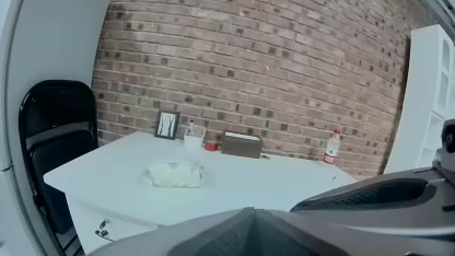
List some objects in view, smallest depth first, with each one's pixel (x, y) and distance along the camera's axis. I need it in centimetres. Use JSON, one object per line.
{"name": "light green cloth", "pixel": [175, 174], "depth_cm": 42.7}
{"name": "white cup", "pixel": [194, 138], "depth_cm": 76.4}
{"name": "brown box", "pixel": [237, 144], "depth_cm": 80.0}
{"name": "black picture frame", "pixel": [164, 129], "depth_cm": 81.7}
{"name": "plastic bottle", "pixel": [333, 148], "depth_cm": 85.8}

